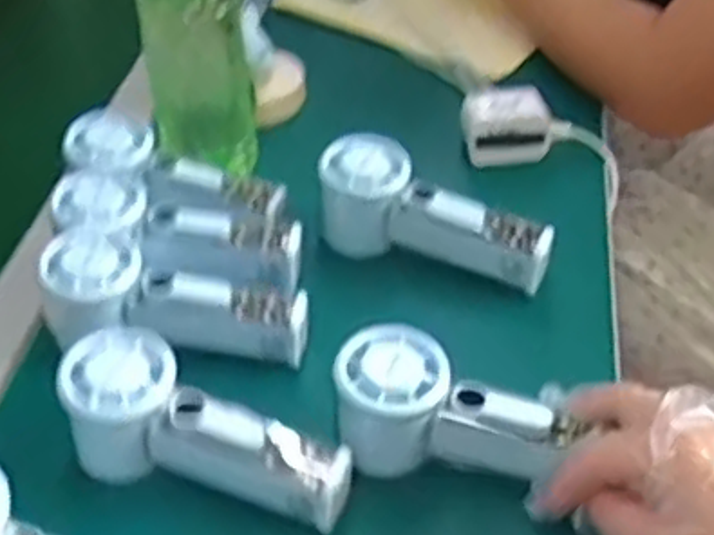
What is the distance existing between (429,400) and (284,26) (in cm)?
48.6

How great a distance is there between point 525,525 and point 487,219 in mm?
202

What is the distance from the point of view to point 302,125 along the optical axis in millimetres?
812

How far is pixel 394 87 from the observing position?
823 mm

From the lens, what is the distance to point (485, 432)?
518mm

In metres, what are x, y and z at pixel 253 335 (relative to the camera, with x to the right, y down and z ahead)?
(-0.058, 0.038, 0.589)

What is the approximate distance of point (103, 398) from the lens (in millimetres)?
513

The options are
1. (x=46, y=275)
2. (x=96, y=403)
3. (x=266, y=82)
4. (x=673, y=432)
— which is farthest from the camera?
(x=266, y=82)

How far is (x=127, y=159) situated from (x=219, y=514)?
0.859 ft

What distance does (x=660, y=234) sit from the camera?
872 millimetres

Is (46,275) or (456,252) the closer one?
(46,275)

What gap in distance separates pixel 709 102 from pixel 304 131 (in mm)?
333

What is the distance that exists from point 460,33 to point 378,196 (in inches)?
10.83

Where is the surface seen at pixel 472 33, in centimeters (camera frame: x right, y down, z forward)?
(9.6, -19.4, 85.4)

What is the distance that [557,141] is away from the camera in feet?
2.442

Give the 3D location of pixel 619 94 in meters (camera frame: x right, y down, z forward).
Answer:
(0.225, -0.148, 0.882)

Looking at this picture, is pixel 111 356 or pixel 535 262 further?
pixel 535 262

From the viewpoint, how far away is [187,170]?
67.5 cm

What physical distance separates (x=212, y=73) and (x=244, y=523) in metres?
0.304

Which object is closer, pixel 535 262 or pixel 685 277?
pixel 535 262

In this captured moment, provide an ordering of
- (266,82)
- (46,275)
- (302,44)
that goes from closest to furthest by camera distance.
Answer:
(46,275), (266,82), (302,44)

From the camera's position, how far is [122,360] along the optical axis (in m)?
0.527

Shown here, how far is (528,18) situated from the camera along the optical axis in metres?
0.887
